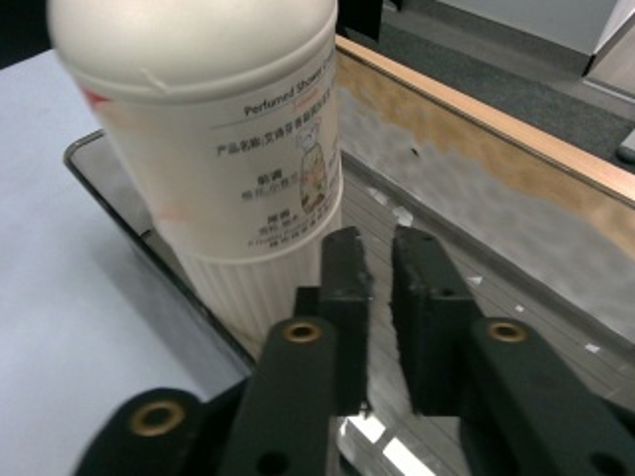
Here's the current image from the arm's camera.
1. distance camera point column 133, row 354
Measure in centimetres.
around 22.6 centimeters
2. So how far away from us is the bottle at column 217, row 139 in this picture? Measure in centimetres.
around 9.7 centimeters
